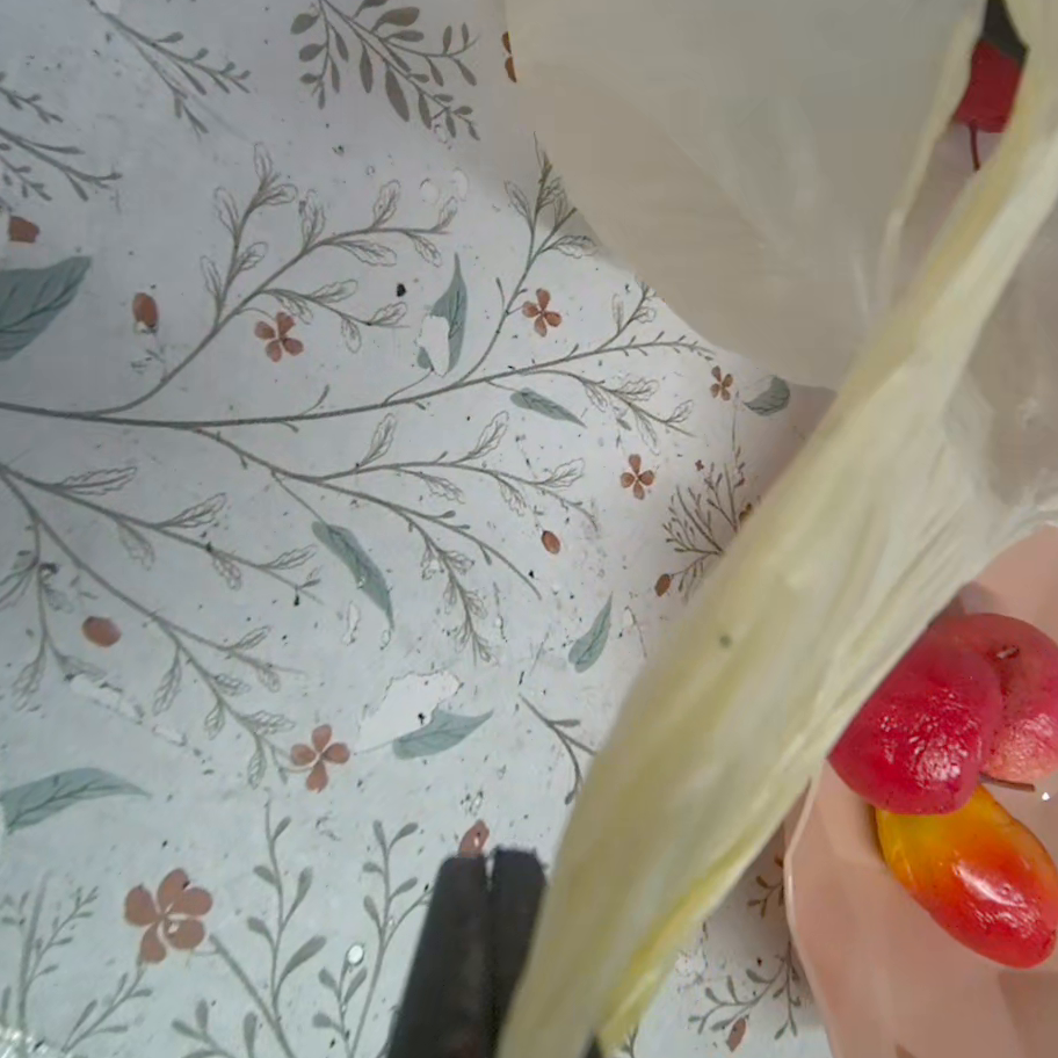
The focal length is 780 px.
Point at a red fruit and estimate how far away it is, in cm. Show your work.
Location: (914, 740)
Edges: (876, 805), (985, 659)
Apparent size = √((985 − 876)² + (805 − 659)²) = 182 px
Real size ≈ 6.1 cm
Distance = focal length × real size / apparent size = 780 × 6.1 / 182 = 26.1 cm
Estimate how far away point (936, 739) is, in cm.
25.6
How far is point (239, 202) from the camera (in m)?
0.20
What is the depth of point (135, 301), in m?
0.19
